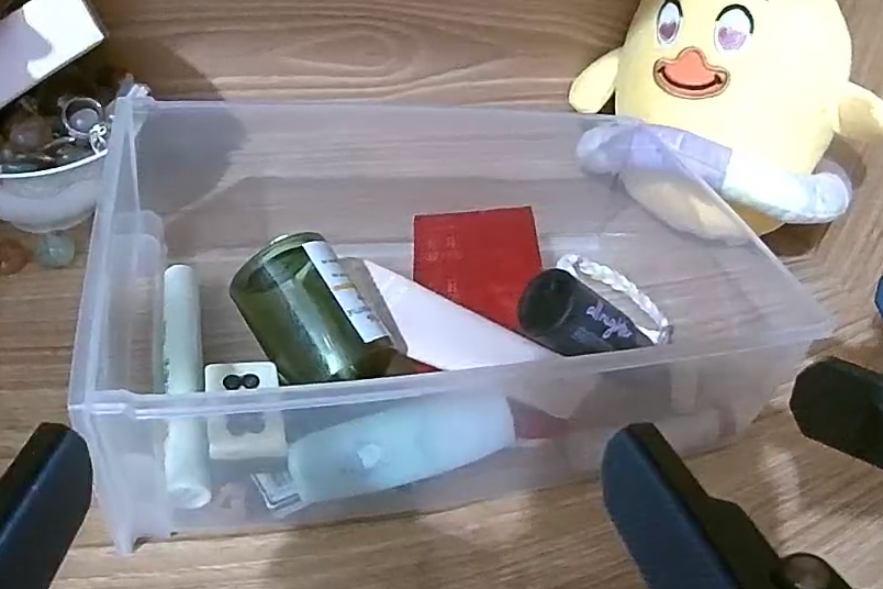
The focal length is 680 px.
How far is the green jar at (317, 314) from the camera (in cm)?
23.5
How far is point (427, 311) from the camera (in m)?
0.255
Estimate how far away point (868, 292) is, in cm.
33.8
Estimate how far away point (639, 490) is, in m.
0.097
